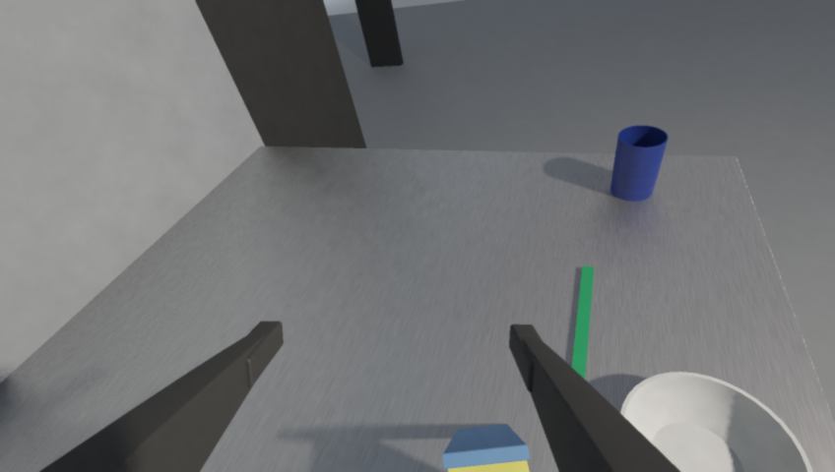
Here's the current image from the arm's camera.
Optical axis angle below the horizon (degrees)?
roughly 41°

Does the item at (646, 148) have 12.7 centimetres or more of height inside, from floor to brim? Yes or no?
no

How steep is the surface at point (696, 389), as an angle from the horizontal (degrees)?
roughly 62°

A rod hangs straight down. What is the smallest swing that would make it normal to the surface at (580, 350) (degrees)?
roughly 0°

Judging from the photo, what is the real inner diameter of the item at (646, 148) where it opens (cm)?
roughly 5.3 centimetres

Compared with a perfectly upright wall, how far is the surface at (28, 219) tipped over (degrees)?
roughly 0°

